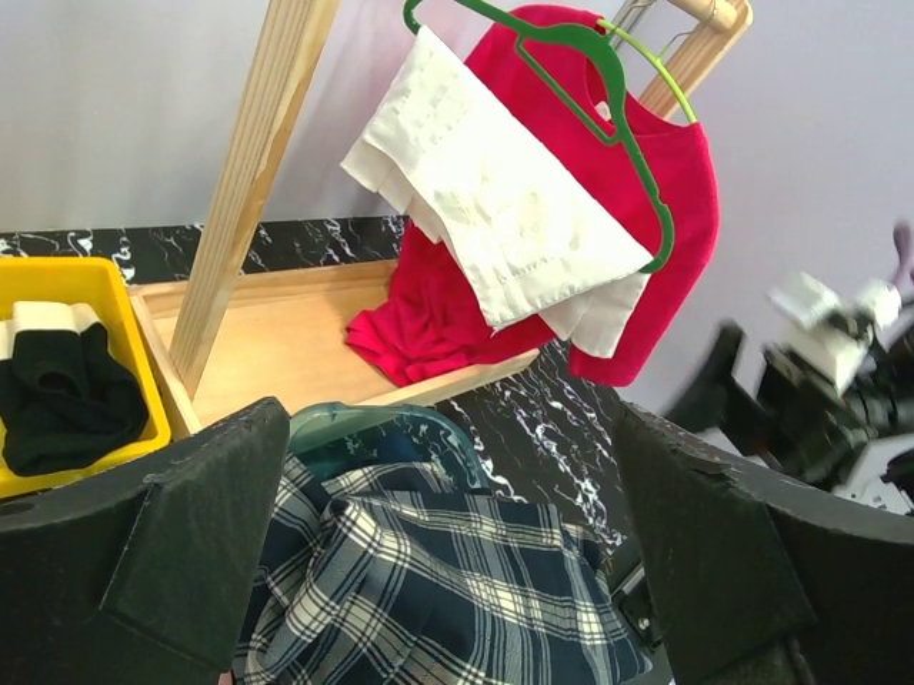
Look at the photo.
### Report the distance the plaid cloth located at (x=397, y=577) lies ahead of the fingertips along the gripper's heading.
5.3 cm

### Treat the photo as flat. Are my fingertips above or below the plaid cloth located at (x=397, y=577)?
Above

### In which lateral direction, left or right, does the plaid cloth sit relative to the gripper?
Left

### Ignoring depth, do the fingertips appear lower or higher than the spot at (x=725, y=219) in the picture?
Lower

